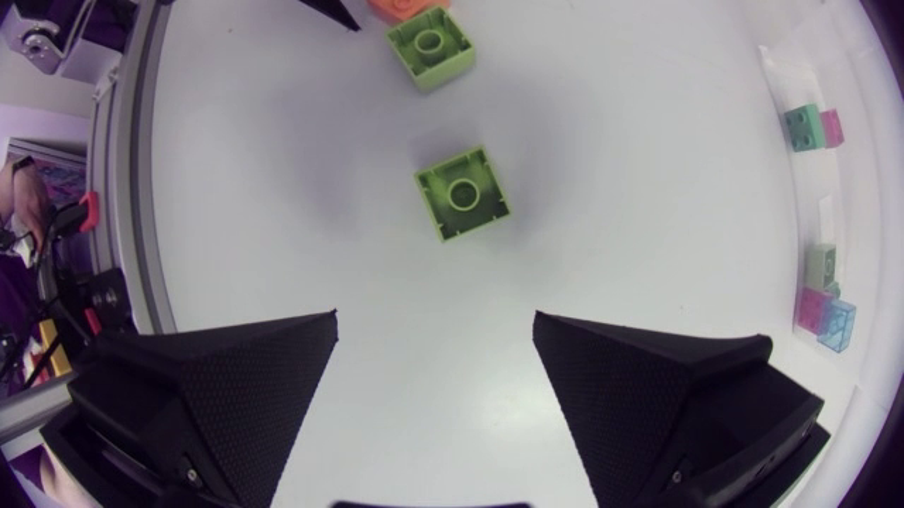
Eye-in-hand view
Vertically in the frame, which direction is the orange brick at pixel (393,11) from the green one-stud brick at pixel (459,188): down or up?
=> Up
Is the green one-stud brick at pixel (459,188) too wide for the jaws at an opening of 0.67 inches? Write 1 for yes and 0 for no.
=> 1
